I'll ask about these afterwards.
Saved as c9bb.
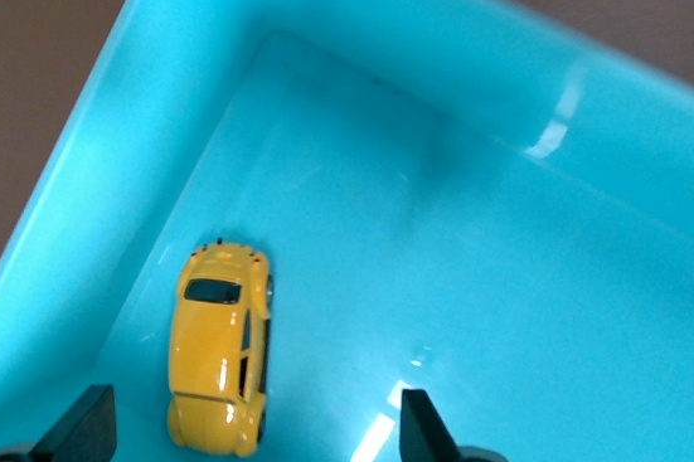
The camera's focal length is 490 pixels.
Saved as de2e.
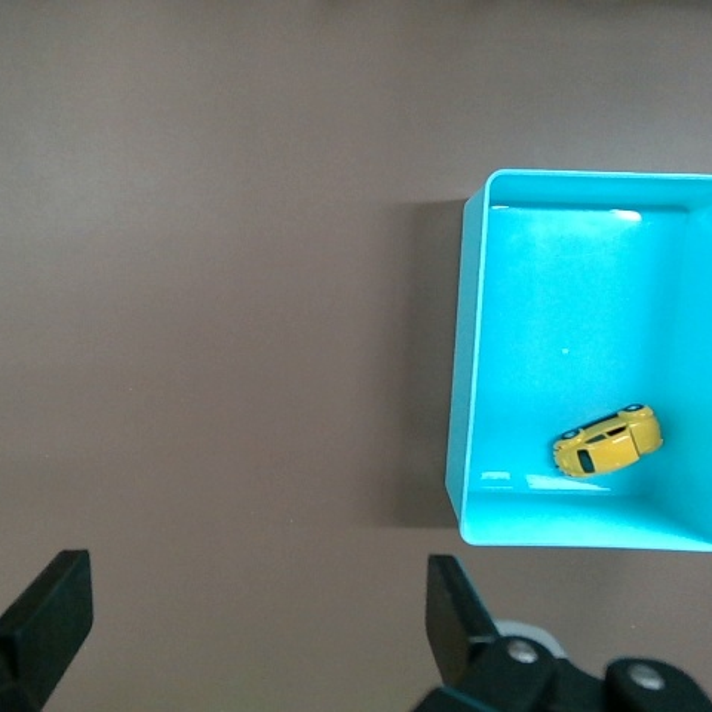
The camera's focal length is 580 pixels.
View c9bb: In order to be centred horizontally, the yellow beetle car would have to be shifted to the right.
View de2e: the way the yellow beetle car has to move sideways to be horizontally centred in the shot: left.
